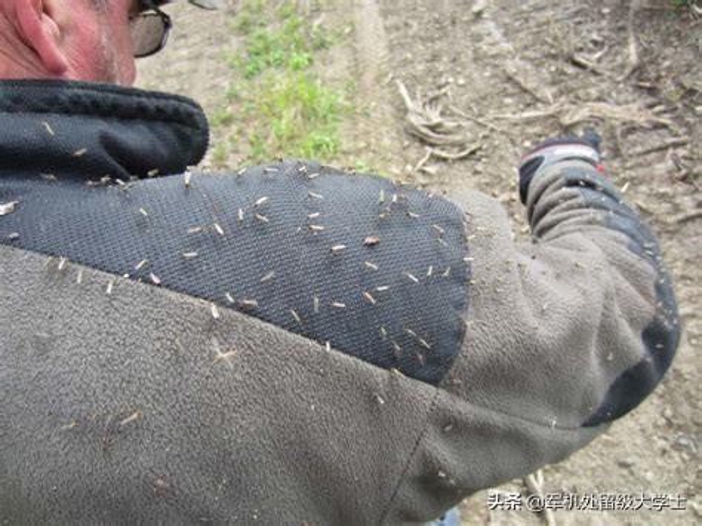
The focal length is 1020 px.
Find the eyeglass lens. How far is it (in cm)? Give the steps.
Position in the image: (147, 33)
Edges: (144, 55), (151, 14)
Apparent size = √((151 − 144)² + (55 − 14)²) = 42 px
Actual size ≈ 3.8 cm
Depth = focal length × actual size ÷ apparent size = 1020 × 3.8 ÷ 42 = 92.3 cm
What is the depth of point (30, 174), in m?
0.670
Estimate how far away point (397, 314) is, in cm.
68.1
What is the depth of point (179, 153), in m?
0.741
